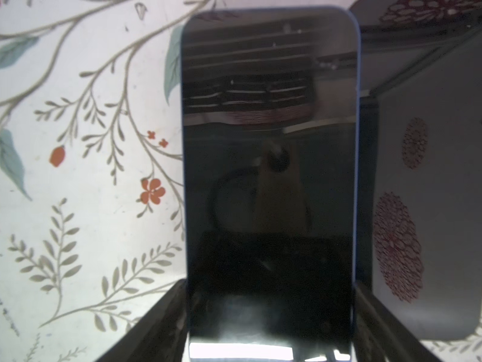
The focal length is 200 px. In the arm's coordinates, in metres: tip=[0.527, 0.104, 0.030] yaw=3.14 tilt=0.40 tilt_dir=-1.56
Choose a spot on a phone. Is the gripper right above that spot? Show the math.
Phone: pixel (270, 63)
Where the gripper would land: (269, 283)
Offset right in the image: about 0.000 m
Offset up in the image: about 0.094 m
Image right, in the arm's axes = (cos(yaw), sin(yaw)) = (cos(3.14), sin(3.14)) = (-1.000, 0.002)
Image up, in the arm's axes = (-sin(yaw), cos(yaw)) = (-0.002, -1.000)
Move = offset right * image right + offset up * image up = 0.000 * (-1.000, 0.002) + 0.094 * (-0.002, -1.000) = (0.000, -0.094) m
New position = tip + move = (0.527, 0.104) + (0.000, -0.094) = (0.527, 0.010) m
Length of the move = sqrt(0.000^2 + (-0.094)^2) = 0.094 m
Lined up (within 0.02 m)? 0.094 >= 0.02, so no
